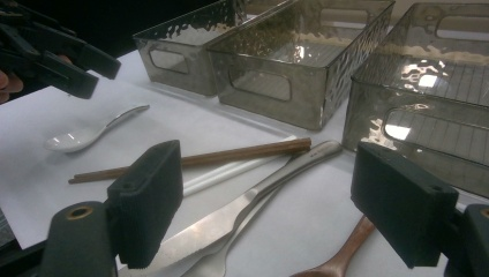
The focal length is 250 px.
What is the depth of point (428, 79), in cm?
33.8
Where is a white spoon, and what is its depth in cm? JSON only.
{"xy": [72, 141], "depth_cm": 30.7}
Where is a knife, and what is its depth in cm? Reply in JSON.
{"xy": [216, 226], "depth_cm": 20.4}
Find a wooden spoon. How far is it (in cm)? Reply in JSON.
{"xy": [359, 233], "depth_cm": 17.4}
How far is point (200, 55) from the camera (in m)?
0.326
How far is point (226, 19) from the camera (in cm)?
54.7
